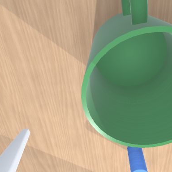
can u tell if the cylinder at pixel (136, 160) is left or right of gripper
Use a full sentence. Relative to my fingers, the cylinder at pixel (136, 160) is on my right.
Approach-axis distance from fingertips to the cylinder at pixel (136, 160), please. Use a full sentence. Along the gripper's pointing direction, the cylinder at pixel (136, 160) lies ahead of the fingertips by 0.050 m.
